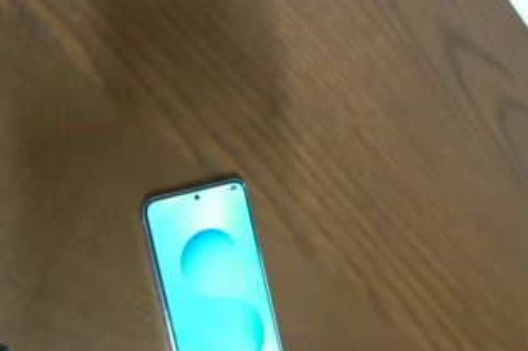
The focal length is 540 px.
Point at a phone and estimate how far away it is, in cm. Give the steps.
Position in the image: (222, 326)
Edge pixels: (166, 317), (268, 294)
Size in pixels = √((268 − 166)² + (317 − 294)²) = 105 px
Physical size ≈ 6.8 cm
Depth = focal length × physical size ÷ size in pixels = 540 × 6.8 ÷ 105 = 35.0 cm
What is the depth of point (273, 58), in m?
0.380
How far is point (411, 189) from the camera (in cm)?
44.5
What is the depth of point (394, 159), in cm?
43.7
